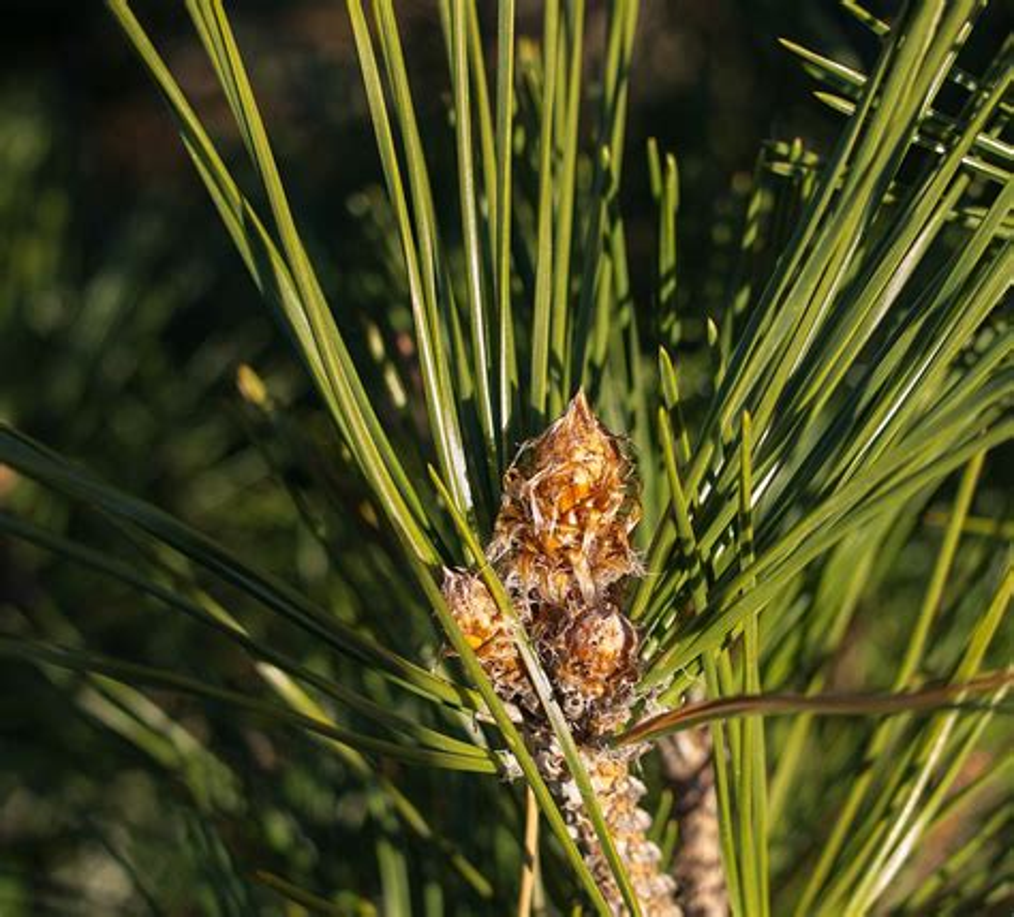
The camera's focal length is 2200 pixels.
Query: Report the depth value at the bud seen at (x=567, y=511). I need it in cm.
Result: 21.9
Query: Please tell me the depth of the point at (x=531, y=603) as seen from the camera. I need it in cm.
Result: 22.5
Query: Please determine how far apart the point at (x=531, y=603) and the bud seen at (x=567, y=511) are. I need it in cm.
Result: 1.2
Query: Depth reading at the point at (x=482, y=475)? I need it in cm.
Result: 23.0
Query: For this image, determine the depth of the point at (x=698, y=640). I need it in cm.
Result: 21.1
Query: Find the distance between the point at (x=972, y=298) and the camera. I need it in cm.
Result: 20.5
